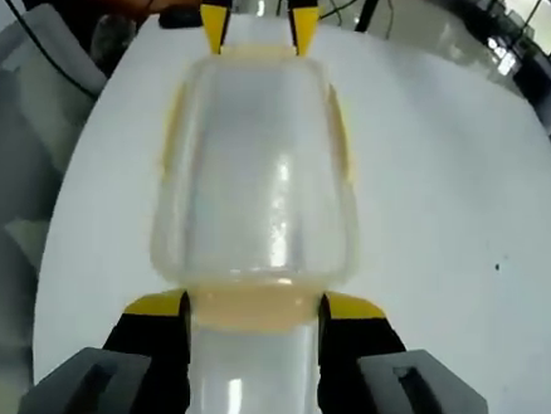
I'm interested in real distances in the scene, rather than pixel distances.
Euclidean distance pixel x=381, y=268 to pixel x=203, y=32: 457 millimeters
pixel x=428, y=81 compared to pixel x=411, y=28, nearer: pixel x=428, y=81
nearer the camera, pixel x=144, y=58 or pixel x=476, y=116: pixel x=144, y=58
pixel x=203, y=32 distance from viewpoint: 382 millimeters
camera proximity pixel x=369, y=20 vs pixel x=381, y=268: pixel x=381, y=268
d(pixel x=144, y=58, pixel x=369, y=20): 632 millimeters
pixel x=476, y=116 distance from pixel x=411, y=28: 2722 millimeters
